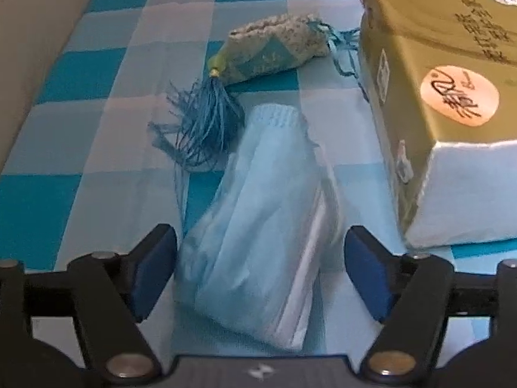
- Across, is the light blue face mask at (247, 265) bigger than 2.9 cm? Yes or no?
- yes
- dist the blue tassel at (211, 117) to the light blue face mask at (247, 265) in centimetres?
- ~9.0 cm
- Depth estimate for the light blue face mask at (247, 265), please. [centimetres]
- The light blue face mask at (247, 265) sits about 13.2 cm away.
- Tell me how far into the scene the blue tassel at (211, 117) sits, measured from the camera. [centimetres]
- It's roughly 20.6 cm from the lens.
